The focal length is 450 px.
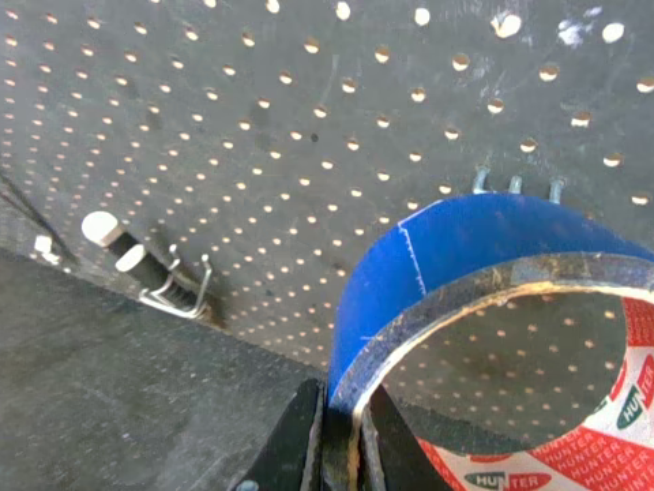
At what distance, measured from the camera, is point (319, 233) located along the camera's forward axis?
0.767ft

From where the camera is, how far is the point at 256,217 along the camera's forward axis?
248 millimetres

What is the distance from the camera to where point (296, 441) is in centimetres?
7.2

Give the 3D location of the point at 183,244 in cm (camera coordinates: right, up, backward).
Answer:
(-9.9, 0.0, -31.0)

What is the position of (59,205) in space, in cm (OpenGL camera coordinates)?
(-20.8, 3.1, -35.3)

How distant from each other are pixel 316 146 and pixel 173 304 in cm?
15.4

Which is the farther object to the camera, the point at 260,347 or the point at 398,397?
the point at 260,347

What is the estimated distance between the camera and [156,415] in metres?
0.370

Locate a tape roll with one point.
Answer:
[478, 246]

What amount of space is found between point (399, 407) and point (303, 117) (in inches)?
9.67

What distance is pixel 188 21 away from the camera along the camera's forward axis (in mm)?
172

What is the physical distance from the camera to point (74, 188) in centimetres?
32.0

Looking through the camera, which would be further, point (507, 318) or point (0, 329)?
point (0, 329)

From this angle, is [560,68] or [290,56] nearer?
[560,68]

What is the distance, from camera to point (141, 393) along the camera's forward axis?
383 mm

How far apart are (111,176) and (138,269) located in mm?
82

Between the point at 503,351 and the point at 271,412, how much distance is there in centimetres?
19.6

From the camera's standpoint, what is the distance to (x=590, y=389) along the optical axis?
9.20 inches
